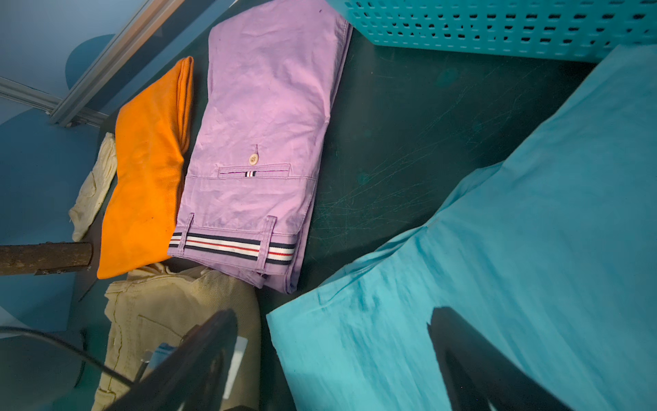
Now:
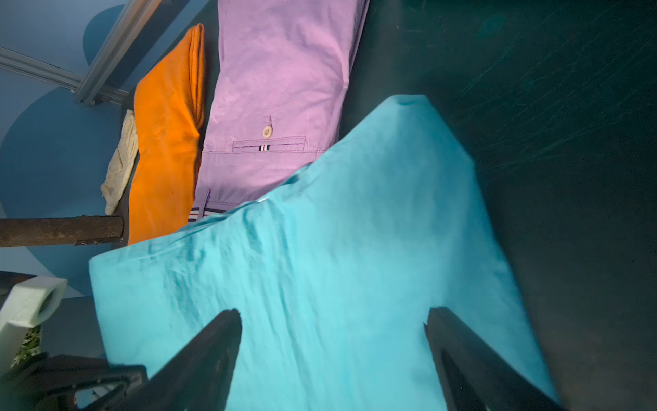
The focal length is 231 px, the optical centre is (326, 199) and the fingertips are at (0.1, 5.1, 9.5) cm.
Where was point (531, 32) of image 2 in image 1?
[477, 84]
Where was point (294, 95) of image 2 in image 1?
[279, 126]
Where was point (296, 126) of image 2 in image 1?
[281, 154]
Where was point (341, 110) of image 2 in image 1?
[323, 141]
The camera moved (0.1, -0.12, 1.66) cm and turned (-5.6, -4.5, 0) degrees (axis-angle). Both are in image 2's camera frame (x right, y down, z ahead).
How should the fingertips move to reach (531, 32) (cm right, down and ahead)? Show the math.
Match in image 1: (477, 84)
Lens distortion: small
With the camera's turn undone = (477, 84) rotated by (5.6, 4.5, 0) degrees = (514, 46)
Parallax in x = 514 − 531 = -17 px
Pixels from centre = 514 − 326 = 188 px
Depth = (focal length × move right − pixels from centre × move ahead) ÷ parallax = (231 × 0.1 − 188 × 1.66) ÷ (-17) = (23.1 − 312.08) ÷ (-17) = -288.98 ÷ (-17) = 17.0 cm
Right of the camera ≈ 15.2 cm
Down from the camera ≈ -11.5 cm
Offset = (right, down, depth) − fingertips = (15.2, -11.5, 17.0) − (0.1, 5.1, 9.5) = (15.1, -16.6, 7.5) cm
Between the fingers? no
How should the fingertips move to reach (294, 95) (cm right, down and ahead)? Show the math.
Match in image 1: (279, 126)
Lens distortion: small
With the camera's turn undone = (279, 126) rotated by (5.6, 4.5, 0) degrees = (296, 101)
Parallax in y = 101 − 95 = 6 px, too small to triangulate
Depth by eye ≈ 24.6 cm
Right of the camera ≈ -3.5 cm
Down from the camera ≈ -10.3 cm
Offset = (right, down, depth) − fingertips = (-3.5, -10.3, 24.6) − (0.1, 5.1, 9.5) = (-3.6, -15.4, 15.1) cm
Between the fingers? no
